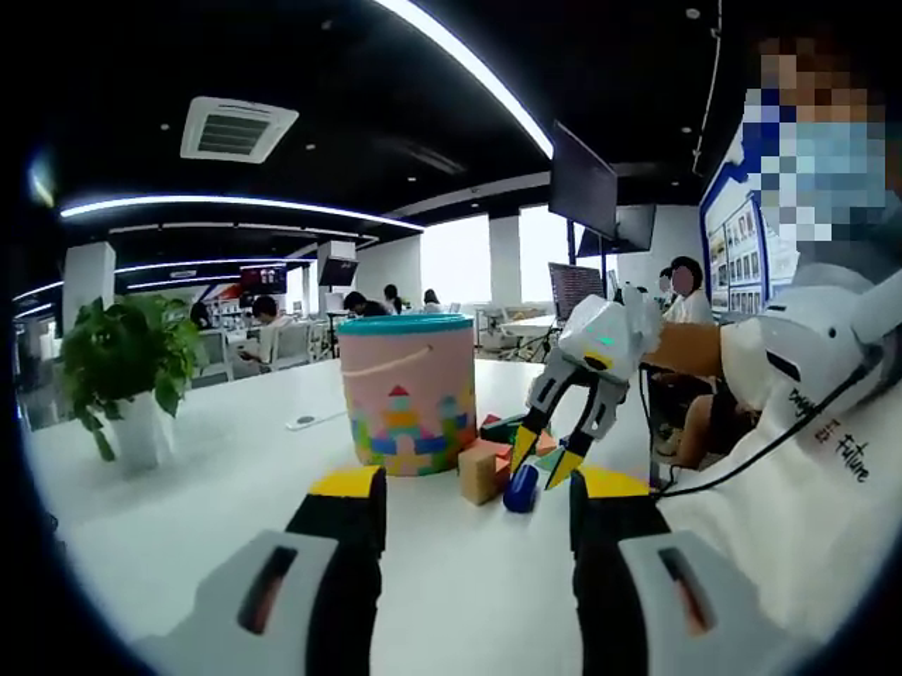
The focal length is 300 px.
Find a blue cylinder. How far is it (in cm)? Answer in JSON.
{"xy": [523, 489], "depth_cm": 28.3}
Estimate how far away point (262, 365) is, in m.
2.211
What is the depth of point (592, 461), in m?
0.370
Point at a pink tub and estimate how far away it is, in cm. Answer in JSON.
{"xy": [409, 392], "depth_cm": 34.4}
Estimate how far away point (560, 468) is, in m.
0.262
